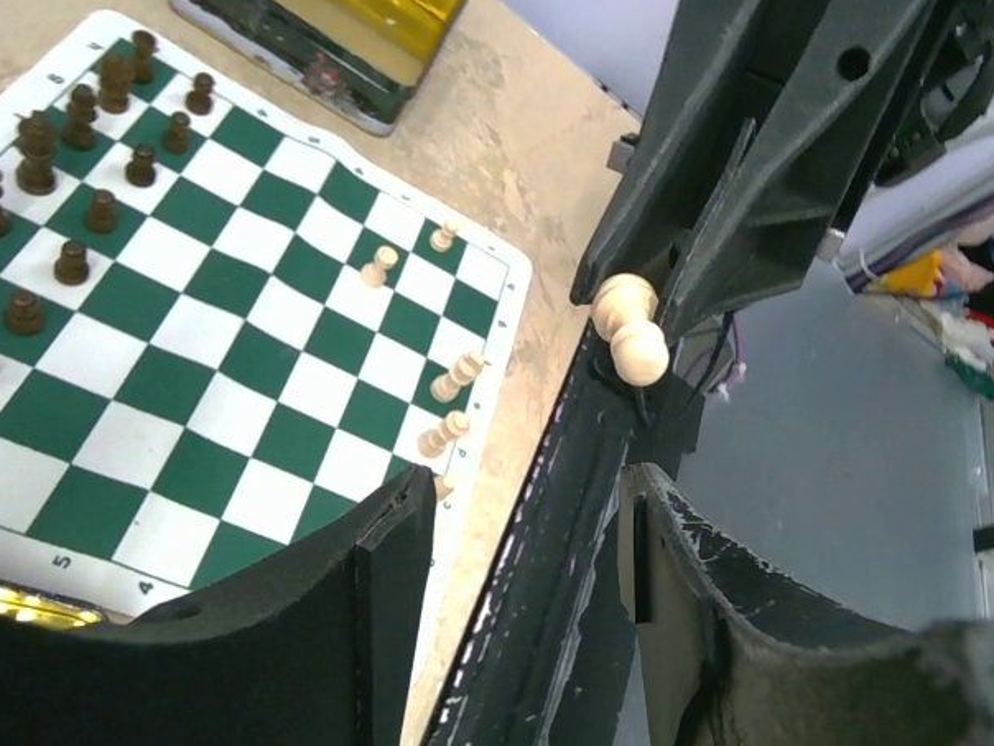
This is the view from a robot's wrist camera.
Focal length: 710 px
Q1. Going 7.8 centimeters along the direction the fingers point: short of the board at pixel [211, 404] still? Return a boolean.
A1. true

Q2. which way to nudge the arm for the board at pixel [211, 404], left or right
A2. That's left.

